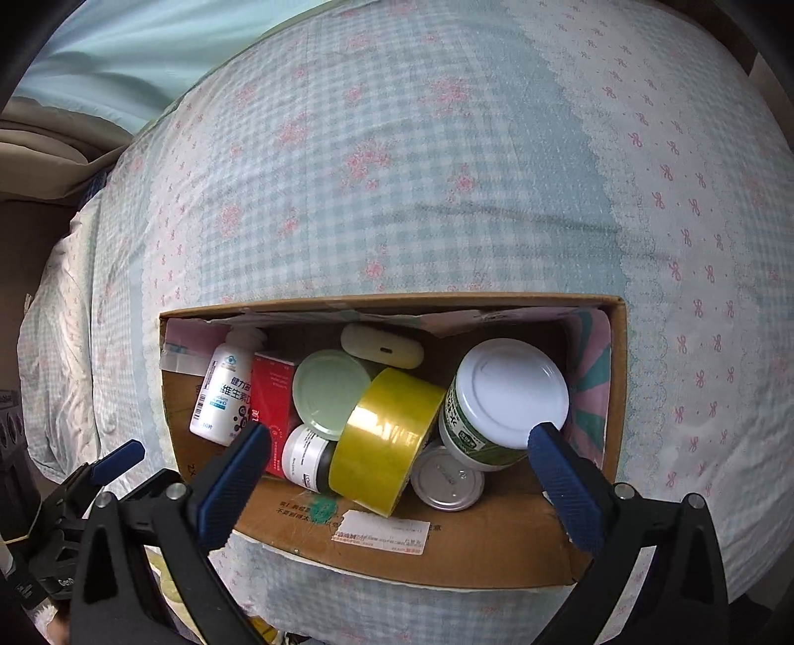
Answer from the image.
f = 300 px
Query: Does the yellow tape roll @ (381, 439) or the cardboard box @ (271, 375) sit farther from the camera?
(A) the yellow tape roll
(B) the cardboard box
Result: B
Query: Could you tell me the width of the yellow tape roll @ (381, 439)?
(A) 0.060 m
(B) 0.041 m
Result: B
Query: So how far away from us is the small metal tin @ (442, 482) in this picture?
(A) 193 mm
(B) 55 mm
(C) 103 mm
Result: A
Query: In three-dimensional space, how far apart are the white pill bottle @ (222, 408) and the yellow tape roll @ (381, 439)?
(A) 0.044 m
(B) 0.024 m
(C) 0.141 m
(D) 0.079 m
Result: C
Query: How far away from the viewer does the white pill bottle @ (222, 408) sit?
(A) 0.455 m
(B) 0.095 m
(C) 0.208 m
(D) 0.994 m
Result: C
